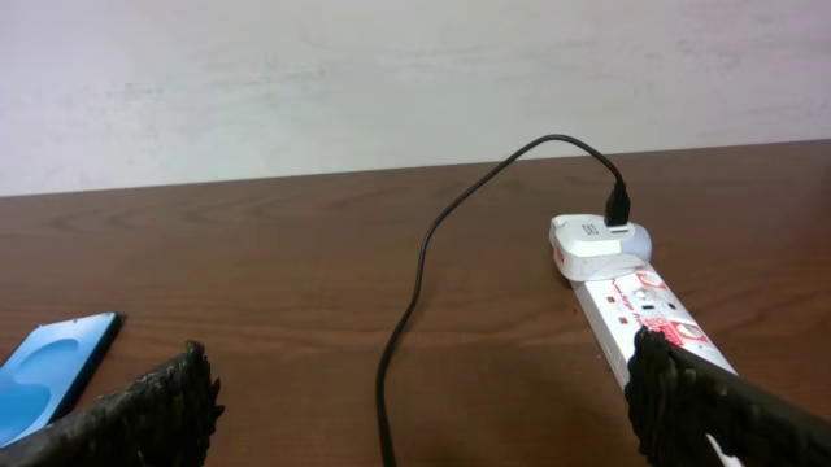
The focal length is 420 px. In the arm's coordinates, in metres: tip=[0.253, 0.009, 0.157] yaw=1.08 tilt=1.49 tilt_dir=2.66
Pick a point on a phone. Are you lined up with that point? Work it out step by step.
Phone: at (47, 370)
Going straight down, the gripper lands: below the image
Offset right in the image ≈ -0.301 m
Offset up in the image ≈ 0.164 m
Image right, in the arm's axes = (cos(yaw), sin(yaw)) = (cos(1.08), sin(1.08)) = (0.471, 0.882)
Image up, in the arm's axes = (-sin(yaw), cos(yaw)) = (-0.882, 0.471)
Move = offset right × image right + offset up × image up = -0.301 × (0.471, 0.882) + 0.164 × (-0.882, 0.471) = (-0.286, -0.188) m
New position = tip + move = (0.253, 0.009) + (-0.286, -0.188) = (-0.033, -0.179) m
Length of the move = √((-0.286)² + (-0.188)²) = 0.342 m
Lined up (within 0.02 m)? 0.342 ≥ 0.02, so no
